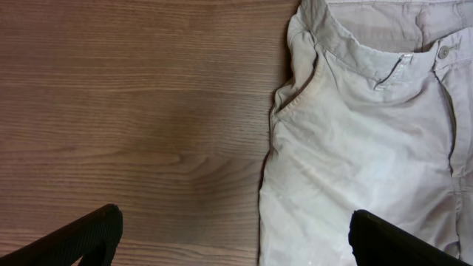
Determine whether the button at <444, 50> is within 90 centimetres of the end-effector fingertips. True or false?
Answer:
True
